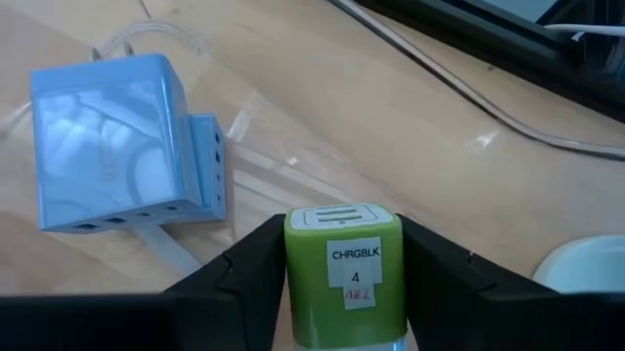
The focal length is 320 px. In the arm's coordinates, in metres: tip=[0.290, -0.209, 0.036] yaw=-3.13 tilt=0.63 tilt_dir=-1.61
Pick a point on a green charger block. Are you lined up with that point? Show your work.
Green charger block: pixel (344, 239)
Going straight down, the gripper lands at: (341, 227)
Error right in the image ≈ -0.003 m
Error up in the image ≈ -0.006 m
Image right, in the arm's axes = (cos(yaw), sin(yaw)) = (cos(-3.13), sin(-3.13)) = (-1.000, -0.012)
Image up, in the arm's axes = (-sin(yaw), cos(yaw)) = (0.012, -1.000)
Move = error right × image right + error up × image up = -0.003 × (-1.000, -0.012) + (-0.006) × (0.012, -1.000) = (0.003, 0.006) m
Goal = tip + move = (0.290, -0.209) + (0.003, 0.006) = (0.293, -0.203) m
Length of the move = √(0.003² + 0.006²) = 0.007 m
Lined up (within 0.02 m)? 0.007 < 0.02, so yes
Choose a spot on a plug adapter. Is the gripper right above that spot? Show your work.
Plug adapter: pixel (129, 154)
Going straight down, the gripper lands at: (341, 227)
Error right in the image ≈ -0.074 m
Error up in the image ≈ 0.024 m
Image right, in the arm's axes = (cos(yaw), sin(yaw)) = (cos(-3.13), sin(-3.13)) = (-1.000, -0.012)
Image up, in the arm's axes = (-sin(yaw), cos(yaw)) = (0.012, -1.000)
Move = error right × image right + error up × image up = -0.074 × (-1.000, -0.012) + 0.024 × (0.012, -1.000) = (0.074, -0.023) m
Goal = tip + move = (0.290, -0.209) + (0.074, -0.023) = (0.364, -0.232) m
Length of the move = √(0.074² + (-0.023)²) = 0.077 m
Lined up (within 0.02 m)? 0.077 ≥ 0.02, so no
